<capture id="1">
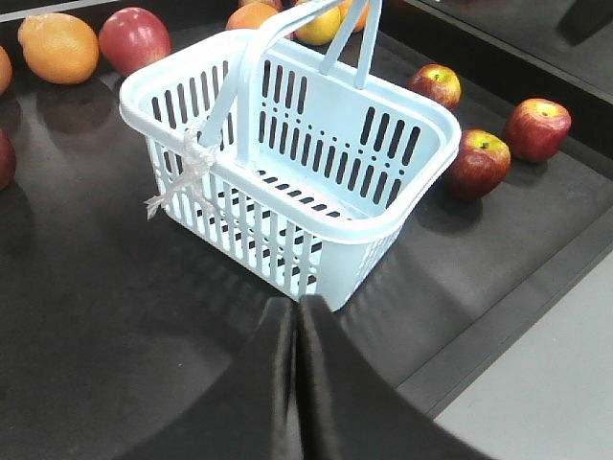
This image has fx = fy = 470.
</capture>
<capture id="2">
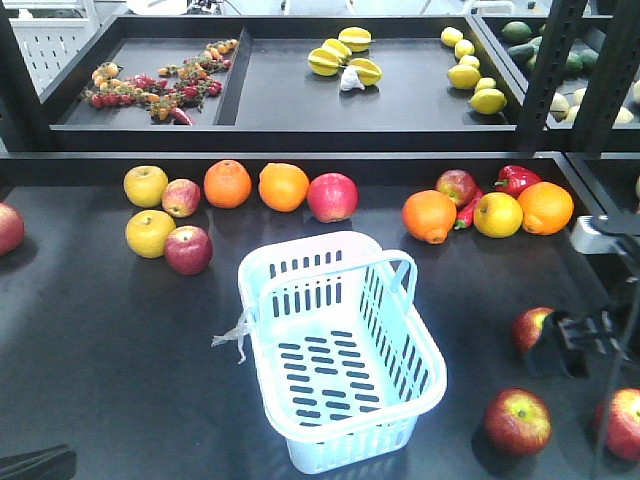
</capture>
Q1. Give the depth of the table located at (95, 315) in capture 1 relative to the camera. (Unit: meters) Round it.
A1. It's about 0.42m away.

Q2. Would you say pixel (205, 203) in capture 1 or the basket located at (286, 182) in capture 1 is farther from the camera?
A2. The basket located at (286, 182) in capture 1 lies farther out.

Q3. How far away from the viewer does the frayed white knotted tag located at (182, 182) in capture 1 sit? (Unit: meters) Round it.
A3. Roughly 0.36m.

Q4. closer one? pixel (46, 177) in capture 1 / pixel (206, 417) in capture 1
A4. Pixel (206, 417) in capture 1 is closest.

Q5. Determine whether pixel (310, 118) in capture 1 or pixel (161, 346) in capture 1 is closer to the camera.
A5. That's pixel (161, 346) in capture 1.

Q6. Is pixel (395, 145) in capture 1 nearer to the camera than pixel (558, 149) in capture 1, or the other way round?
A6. Pixel (395, 145) in capture 1, by the look of it.

